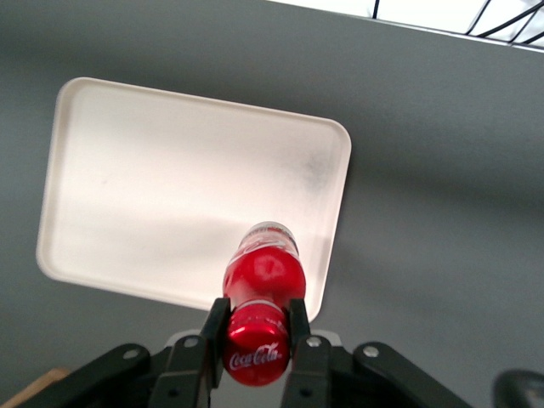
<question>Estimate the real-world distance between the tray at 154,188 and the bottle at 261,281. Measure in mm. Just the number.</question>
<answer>311</answer>
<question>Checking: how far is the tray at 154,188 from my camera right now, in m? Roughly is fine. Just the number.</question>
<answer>0.42</answer>
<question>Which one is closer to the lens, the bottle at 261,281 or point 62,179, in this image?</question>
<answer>bottle at 261,281</answer>
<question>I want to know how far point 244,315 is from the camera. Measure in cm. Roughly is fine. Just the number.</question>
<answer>12</answer>
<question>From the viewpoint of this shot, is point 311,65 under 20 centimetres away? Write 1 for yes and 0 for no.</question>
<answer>0</answer>
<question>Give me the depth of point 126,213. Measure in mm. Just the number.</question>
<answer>427</answer>
